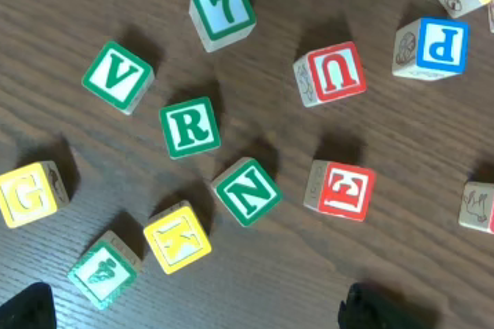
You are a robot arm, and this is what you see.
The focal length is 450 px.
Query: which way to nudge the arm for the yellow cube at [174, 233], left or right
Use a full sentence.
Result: The yellow cube at [174, 233] lies to the gripper's left.
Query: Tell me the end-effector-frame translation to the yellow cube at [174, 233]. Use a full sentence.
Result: Using the gripper's own axes, the move from the fingertips to the yellow cube at [174, 233] is 0.4 inches to the left, 3.2 inches down and 5.4 inches forward.
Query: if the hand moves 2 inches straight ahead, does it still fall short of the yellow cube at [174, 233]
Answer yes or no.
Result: yes
